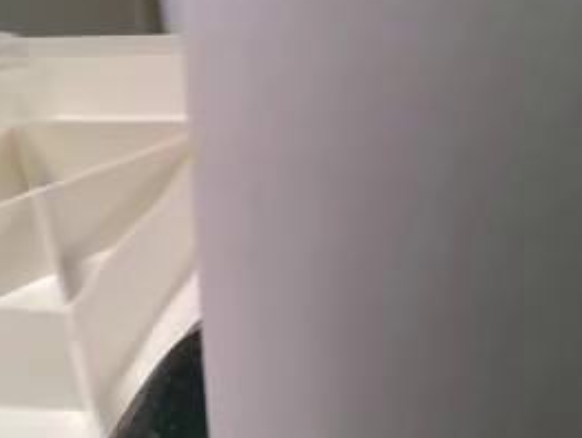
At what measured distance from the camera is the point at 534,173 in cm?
4.5

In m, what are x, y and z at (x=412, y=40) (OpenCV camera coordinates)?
(0.006, -0.009, 0.045)

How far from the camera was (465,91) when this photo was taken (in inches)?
1.74

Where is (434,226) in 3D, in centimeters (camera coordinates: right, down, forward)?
(0.8, 0.0, 4.7)

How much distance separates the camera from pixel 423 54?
0.04 m

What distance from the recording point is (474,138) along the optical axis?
4.5 cm

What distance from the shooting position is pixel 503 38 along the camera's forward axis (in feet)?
0.14

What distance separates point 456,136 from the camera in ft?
0.15

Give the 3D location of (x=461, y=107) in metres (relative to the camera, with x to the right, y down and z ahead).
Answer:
(0.009, -0.006, 0.044)

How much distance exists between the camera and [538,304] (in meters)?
0.05

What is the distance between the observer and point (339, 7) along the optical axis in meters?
0.05

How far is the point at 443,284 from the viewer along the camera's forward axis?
0.05 metres
